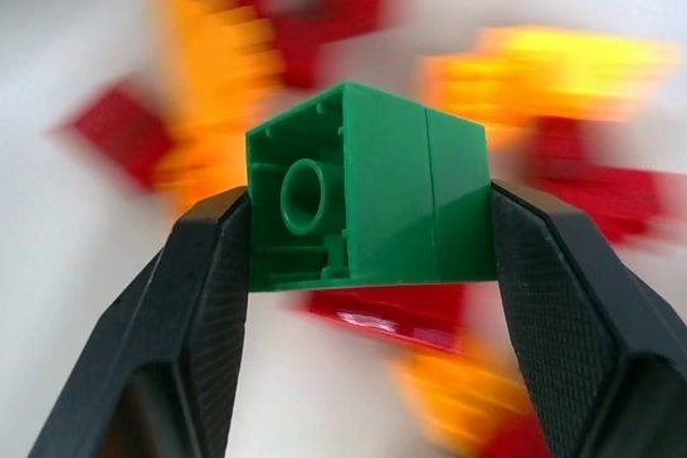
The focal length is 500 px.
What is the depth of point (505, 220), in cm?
9.4
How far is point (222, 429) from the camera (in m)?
0.07
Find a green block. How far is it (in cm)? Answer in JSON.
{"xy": [366, 189], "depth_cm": 8.4}
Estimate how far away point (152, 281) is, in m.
0.07
